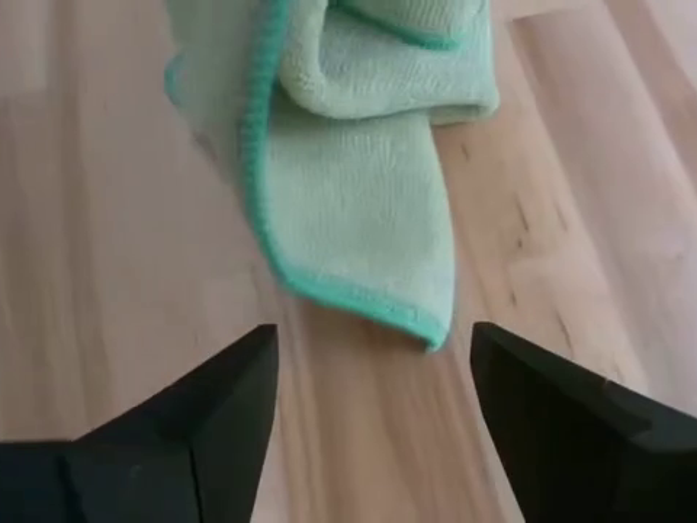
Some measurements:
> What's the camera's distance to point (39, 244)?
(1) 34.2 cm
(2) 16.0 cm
2
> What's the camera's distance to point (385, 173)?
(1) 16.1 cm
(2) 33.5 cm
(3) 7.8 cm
1
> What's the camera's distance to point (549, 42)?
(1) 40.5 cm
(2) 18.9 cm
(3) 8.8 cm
2
